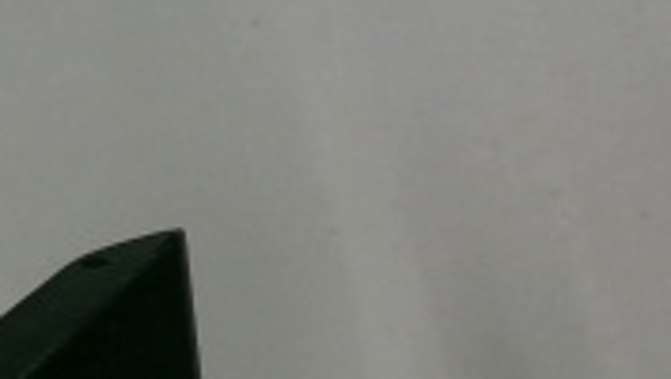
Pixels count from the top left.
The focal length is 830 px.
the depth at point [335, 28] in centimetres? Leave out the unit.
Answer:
23.6
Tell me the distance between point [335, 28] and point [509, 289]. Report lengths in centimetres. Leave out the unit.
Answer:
8.8
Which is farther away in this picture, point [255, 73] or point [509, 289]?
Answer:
point [255, 73]
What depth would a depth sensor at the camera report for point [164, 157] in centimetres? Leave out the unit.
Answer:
23.5
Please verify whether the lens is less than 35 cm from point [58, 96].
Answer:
yes
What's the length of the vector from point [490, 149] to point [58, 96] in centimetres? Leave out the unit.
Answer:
12.2
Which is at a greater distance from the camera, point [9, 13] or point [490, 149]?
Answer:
point [9, 13]
